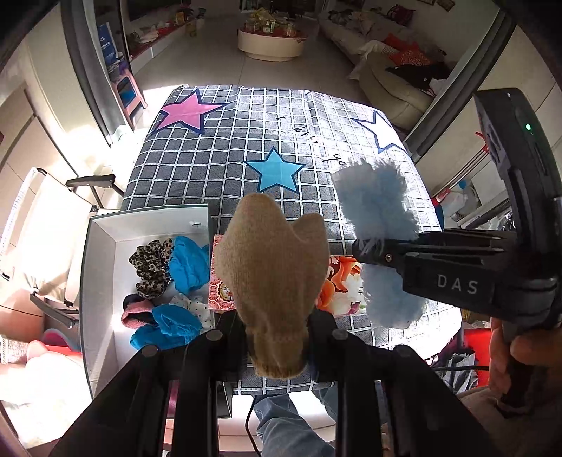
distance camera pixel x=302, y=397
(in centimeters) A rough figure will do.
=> Maybe 73 cm.
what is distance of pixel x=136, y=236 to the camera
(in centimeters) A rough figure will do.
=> Roughly 33 cm.
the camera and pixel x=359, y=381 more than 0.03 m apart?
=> yes
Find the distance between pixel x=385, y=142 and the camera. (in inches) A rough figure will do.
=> Looks like 22 in.
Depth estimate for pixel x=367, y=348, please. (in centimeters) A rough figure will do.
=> That's 7 cm.
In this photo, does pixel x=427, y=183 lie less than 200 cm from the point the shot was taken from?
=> yes
